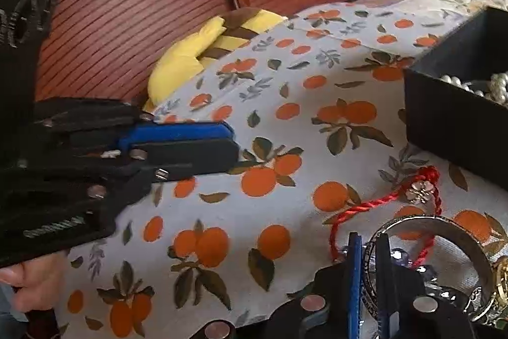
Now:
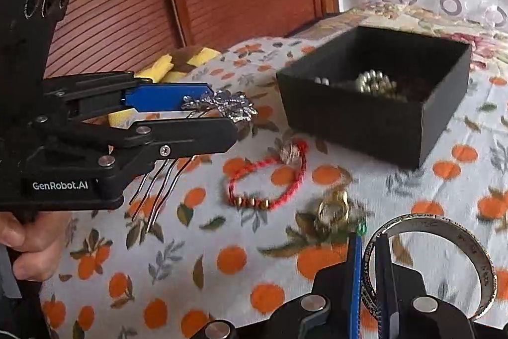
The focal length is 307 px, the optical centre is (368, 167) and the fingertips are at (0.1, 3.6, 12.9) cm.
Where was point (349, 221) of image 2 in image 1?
out of view
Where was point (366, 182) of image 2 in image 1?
out of view
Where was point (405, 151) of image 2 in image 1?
out of view
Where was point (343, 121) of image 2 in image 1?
[490, 145]
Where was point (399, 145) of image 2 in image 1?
out of view
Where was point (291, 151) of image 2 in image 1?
[424, 188]
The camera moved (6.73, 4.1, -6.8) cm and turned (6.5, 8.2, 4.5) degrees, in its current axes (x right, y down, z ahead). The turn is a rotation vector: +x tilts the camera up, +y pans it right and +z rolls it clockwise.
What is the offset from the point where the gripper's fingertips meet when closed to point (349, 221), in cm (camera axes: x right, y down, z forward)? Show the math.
Same point in image 1: out of view, so can't triangulate
Estimated depth ~ 19.4 cm
Right of the camera = (x - centre x) * depth / focal length = (349 - 368) * 19.4 / 307 = -1.2 cm
Down from the camera = (y - centre y) * depth / focal length = (221 - 167) * 19.4 / 307 = 3.4 cm
Offset = (right, down, depth) - fingertips = (-1.2, 3.4, 19.4) - (0.1, 3.6, 12.9) = (-1.3, -0.2, 6.5) cm
Would closing now pinch that exact spot? no
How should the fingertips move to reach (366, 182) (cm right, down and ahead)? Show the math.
Same point in image 1: out of view, so can't triangulate
Estimated depth ~ 21.8 cm
Right of the camera = (x - centre x) * depth / focal length = (366 - 368) * 21.8 / 307 = -0.1 cm
Down from the camera = (y - centre y) * depth / focal length = (182 - 167) * 21.8 / 307 = 1.1 cm
Offset = (right, down, depth) - fingertips = (-0.1, 1.1, 21.8) - (0.1, 3.6, 12.9) = (-0.2, -2.5, 8.9) cm
Would closing now pinch that exact spot? no
